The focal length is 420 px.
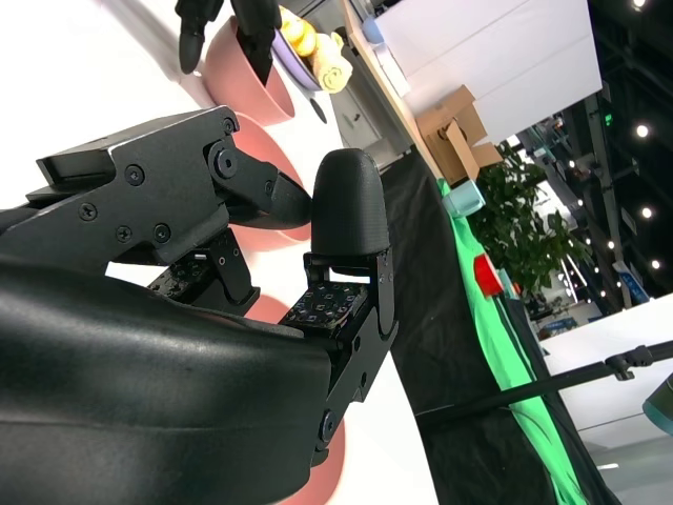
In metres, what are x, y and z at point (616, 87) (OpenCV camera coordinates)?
(2.448, -1.474, 3.615)

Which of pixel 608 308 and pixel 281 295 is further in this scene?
pixel 608 308

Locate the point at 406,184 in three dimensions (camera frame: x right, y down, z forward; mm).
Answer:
(178, -187, 1104)

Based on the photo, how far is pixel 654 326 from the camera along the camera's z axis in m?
2.457

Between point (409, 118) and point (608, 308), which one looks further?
point (608, 308)

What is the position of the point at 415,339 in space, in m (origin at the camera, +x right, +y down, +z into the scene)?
(0.179, 0.196, 0.968)

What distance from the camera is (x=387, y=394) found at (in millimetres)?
508

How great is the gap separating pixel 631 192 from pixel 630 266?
767 mm

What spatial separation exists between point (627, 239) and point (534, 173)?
5.348 feet

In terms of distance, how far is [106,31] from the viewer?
346 millimetres

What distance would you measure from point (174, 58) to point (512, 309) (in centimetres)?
98.8

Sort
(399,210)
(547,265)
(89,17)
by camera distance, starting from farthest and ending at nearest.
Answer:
(547,265) → (399,210) → (89,17)

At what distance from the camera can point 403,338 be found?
38.93 inches

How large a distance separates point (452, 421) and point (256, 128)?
697 millimetres

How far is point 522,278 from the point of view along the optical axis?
10.871ft

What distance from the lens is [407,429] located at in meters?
0.502

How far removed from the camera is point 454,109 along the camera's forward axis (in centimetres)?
205.6

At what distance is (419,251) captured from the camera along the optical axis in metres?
1.024

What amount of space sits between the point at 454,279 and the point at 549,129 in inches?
141.86

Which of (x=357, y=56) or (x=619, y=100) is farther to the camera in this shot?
(x=619, y=100)

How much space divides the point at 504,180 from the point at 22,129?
353.8cm

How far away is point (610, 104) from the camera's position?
12.063 feet

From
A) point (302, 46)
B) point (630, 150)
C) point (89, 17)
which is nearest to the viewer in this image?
point (89, 17)
